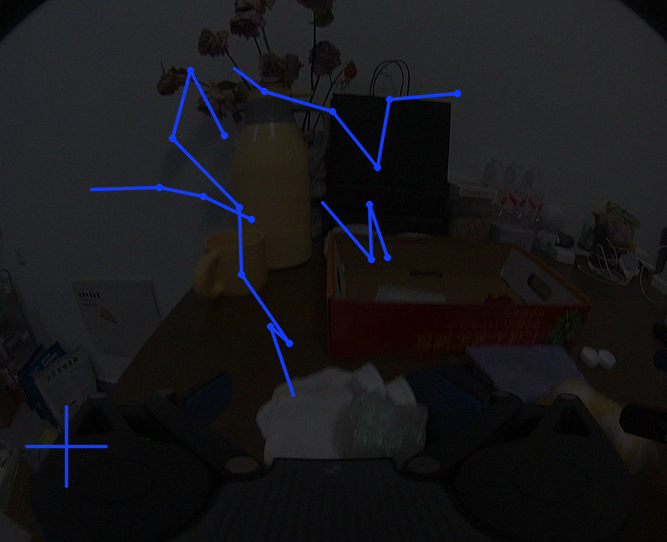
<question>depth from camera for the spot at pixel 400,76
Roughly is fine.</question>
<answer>Around 23 inches.</answer>
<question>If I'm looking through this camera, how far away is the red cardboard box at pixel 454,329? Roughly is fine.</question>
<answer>Around 12 inches.</answer>
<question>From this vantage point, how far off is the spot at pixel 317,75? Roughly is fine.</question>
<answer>Around 18 inches.</answer>
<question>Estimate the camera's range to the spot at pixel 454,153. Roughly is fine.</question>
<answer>Around 27 inches.</answer>
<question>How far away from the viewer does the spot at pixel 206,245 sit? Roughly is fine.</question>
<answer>Around 16 inches.</answer>
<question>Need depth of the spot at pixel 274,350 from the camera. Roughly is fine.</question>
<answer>Around 13 inches.</answer>
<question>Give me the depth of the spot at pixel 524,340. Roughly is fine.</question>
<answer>Around 12 inches.</answer>
